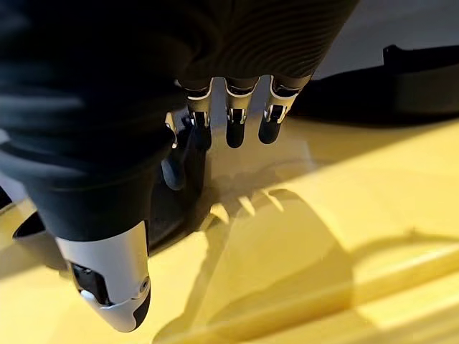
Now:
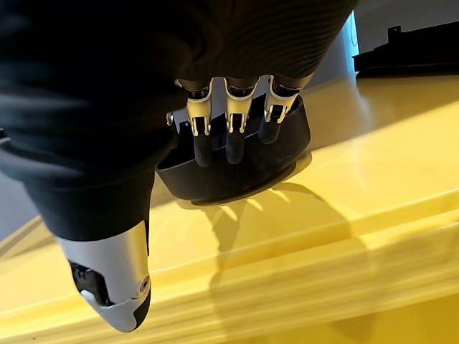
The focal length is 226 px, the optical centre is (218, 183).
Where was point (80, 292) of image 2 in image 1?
on the gripper
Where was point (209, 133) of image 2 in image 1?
on the gripper
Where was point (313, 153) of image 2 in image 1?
[211, 210]
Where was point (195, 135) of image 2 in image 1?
on the gripper
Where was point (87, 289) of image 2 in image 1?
on the gripper
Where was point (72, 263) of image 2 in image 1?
on the gripper
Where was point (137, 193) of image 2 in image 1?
on the gripper
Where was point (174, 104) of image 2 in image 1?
on the gripper
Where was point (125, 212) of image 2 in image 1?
on the gripper
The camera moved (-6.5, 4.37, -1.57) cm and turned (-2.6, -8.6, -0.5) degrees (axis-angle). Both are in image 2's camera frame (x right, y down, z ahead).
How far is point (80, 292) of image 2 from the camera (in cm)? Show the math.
Same point in image 1: it moves with the camera, so can't triangulate
Depth ≈ 7.4 cm
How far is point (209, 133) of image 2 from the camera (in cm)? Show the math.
Same point in image 1: it moves with the camera, so can't triangulate
Depth ≈ 16.7 cm
